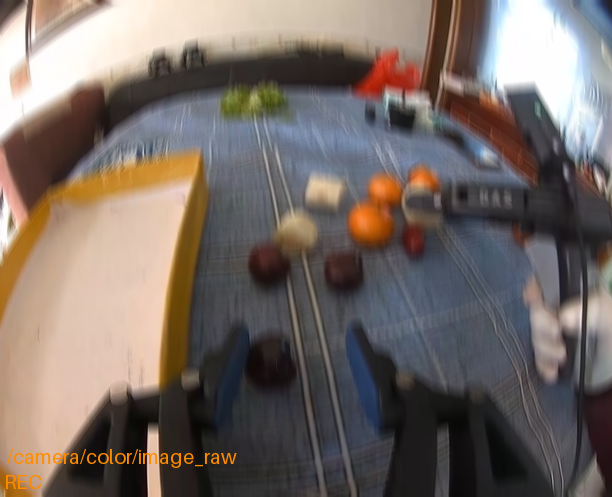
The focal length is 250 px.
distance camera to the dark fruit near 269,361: 11.0 centimeters.
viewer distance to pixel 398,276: 18.2 centimeters.
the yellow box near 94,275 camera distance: 15.7 centimeters.
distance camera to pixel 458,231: 22.9 centimeters.
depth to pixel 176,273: 12.3 centimeters.
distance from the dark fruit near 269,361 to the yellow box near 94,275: 17.1 centimeters.
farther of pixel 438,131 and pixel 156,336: Pixel 438,131.
